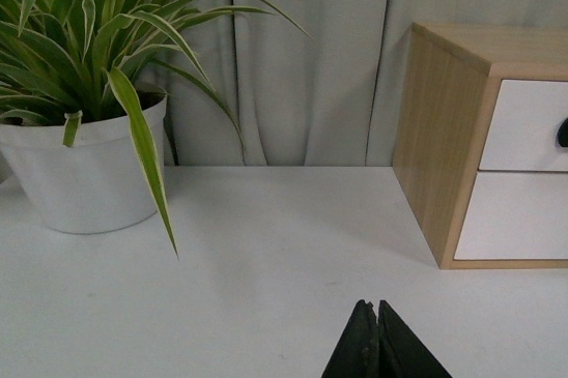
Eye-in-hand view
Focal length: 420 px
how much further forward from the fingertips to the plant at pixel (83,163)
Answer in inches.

~12.1 inches

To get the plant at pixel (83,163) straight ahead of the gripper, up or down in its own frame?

down

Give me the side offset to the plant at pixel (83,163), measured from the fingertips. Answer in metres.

left 0.249 metres

